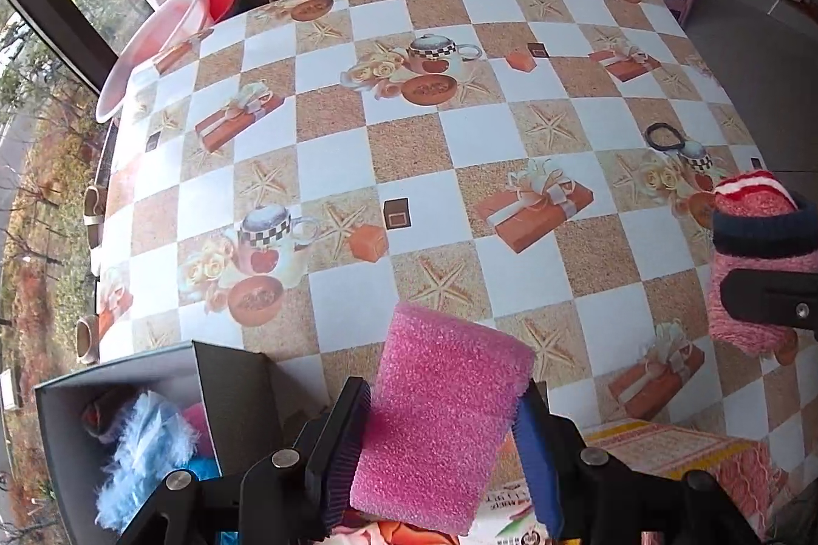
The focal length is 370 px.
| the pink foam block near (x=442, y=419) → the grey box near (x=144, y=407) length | 25 cm |
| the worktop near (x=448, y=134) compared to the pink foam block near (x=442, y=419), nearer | The pink foam block |
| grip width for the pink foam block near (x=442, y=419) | 4 cm |
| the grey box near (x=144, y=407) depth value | 21 cm |
